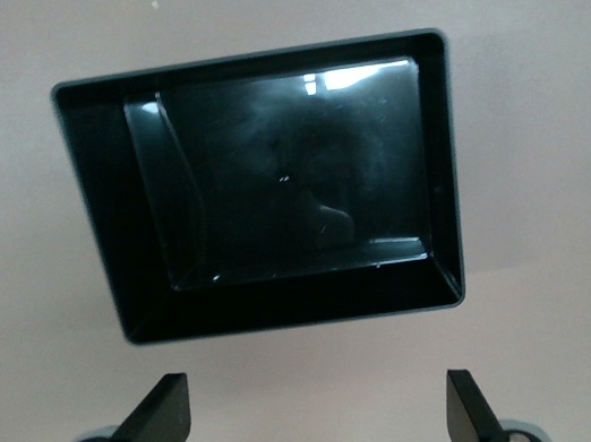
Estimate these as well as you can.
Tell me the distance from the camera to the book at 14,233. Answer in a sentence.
I can't spot any book.

